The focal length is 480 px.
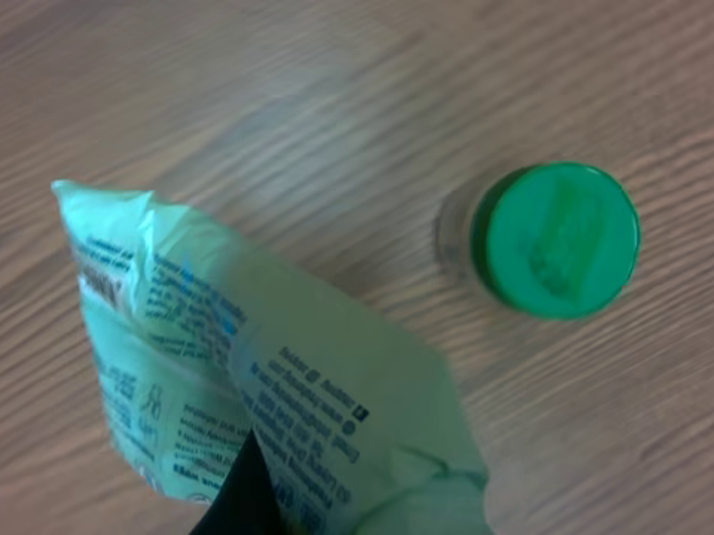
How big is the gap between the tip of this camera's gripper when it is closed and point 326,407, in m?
0.031

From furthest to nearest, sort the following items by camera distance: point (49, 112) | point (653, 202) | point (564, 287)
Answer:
point (653, 202) → point (49, 112) → point (564, 287)

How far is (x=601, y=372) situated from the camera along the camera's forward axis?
30.1 cm

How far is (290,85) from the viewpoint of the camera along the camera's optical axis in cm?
26.8

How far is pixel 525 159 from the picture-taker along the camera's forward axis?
0.285 metres

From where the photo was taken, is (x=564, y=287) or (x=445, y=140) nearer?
(x=564, y=287)

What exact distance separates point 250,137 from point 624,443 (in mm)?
292

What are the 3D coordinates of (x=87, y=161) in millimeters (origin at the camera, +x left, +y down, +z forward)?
(150, -59, 260)

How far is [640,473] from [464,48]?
0.280 m

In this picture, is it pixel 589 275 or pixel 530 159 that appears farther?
pixel 530 159

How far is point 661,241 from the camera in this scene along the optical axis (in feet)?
0.976

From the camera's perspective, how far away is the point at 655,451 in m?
0.308

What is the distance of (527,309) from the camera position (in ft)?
0.665

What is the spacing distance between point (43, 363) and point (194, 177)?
0.137 metres

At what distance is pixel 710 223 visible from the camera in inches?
11.80

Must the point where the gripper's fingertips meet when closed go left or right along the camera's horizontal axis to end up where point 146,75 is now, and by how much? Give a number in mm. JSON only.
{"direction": "left", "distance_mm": 111}

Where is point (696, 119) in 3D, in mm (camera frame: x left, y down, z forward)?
(-201, -88, 293)

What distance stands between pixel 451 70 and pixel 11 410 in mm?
319

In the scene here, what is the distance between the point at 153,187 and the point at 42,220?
6.5 centimetres

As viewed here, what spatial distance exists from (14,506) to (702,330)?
0.426 meters

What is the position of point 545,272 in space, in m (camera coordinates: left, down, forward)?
(-0.077, 0.002, 0.202)

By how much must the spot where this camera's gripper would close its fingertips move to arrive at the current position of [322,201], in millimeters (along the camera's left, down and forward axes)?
(15, -72, 180)

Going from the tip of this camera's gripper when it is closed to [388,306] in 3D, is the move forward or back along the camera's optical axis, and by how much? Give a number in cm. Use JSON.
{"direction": "forward", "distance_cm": 18.9}

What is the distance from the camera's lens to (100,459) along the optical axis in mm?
273

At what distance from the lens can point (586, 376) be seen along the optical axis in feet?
0.983

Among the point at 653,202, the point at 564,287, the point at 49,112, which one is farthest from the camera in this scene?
the point at 653,202

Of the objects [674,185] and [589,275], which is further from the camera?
[674,185]
